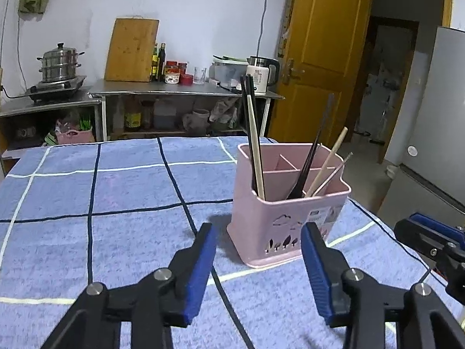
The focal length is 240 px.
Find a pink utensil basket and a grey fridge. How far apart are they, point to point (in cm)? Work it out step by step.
Pink utensil basket: at (263, 230), depth ~ 27.6 cm
Grey fridge: at (461, 158), depth ~ 77.8 cm
Difference across the image ~ 92.0 cm
Depth difference = 77.8 - 27.6 = 50.2 cm
Straight-line distance = sqrt(difference across the image**2 + depth difference**2) = sqrt(92.0**2 + 50.2**2) = 104.8 cm
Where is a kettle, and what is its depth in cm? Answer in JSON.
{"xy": [259, 66], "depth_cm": 136.0}
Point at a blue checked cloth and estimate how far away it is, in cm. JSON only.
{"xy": [111, 195], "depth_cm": 36.4}
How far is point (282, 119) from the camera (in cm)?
170.7
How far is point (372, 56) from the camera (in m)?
3.060
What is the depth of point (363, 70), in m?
3.054
